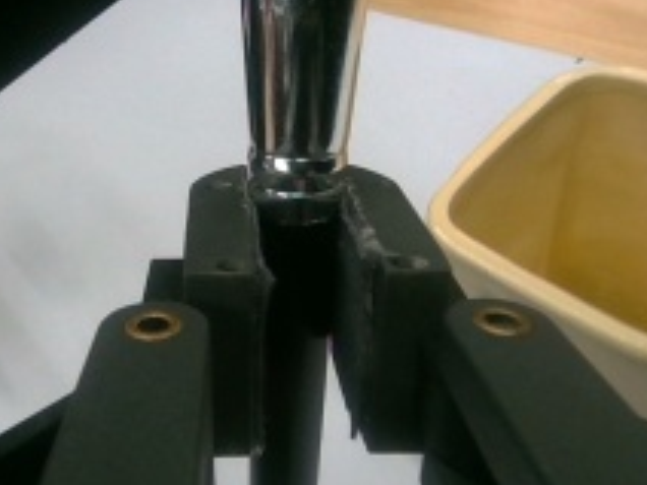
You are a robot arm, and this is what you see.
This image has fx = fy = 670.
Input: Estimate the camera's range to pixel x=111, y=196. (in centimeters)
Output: 41.2 cm.
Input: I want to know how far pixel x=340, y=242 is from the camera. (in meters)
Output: Approximately 0.097 m.
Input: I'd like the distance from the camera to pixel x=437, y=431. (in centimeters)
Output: Its depth is about 8.1 cm.
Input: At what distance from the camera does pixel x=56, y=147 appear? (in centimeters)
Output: Looks like 46.3 cm.
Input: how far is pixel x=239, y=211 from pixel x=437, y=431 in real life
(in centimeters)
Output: Somewhere around 3.9 cm.
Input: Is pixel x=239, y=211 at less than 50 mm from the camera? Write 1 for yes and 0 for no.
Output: 0
